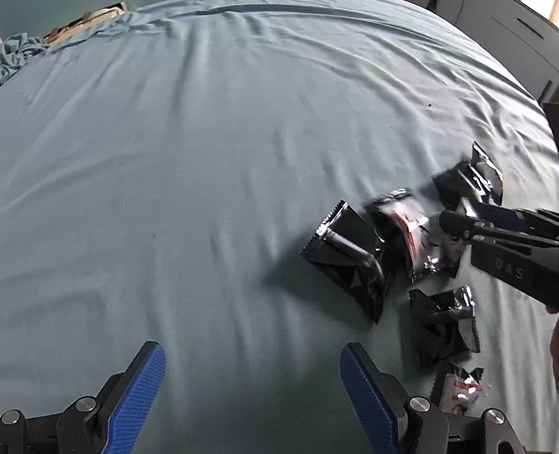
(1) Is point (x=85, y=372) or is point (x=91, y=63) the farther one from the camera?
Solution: point (x=91, y=63)
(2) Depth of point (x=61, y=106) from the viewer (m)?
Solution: 0.317 m
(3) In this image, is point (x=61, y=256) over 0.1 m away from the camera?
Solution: yes
